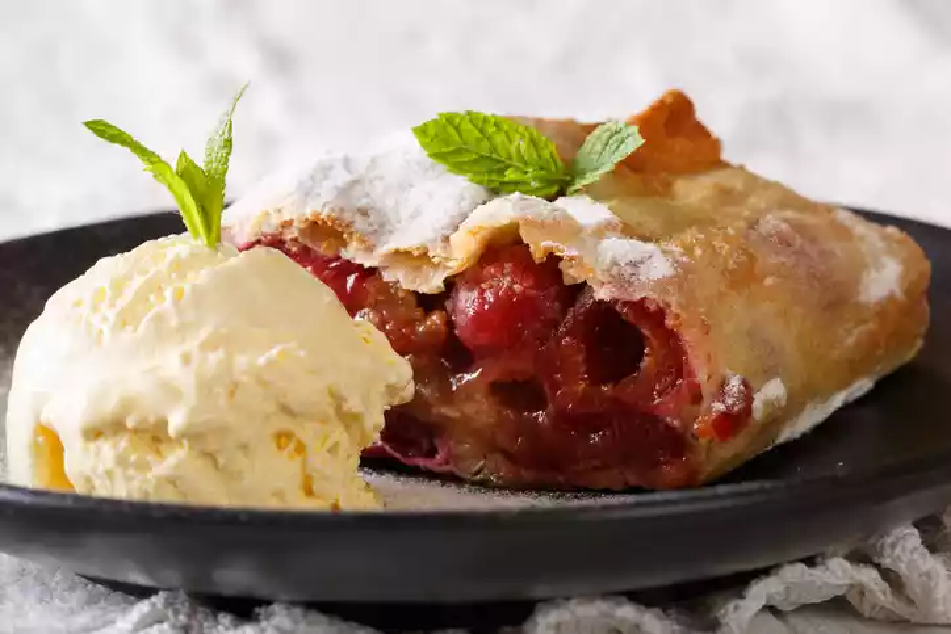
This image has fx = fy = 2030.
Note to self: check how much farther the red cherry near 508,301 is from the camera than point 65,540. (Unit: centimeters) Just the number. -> 6.8
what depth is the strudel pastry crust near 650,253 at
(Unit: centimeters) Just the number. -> 35.3
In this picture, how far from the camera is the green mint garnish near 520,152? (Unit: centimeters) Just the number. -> 37.6
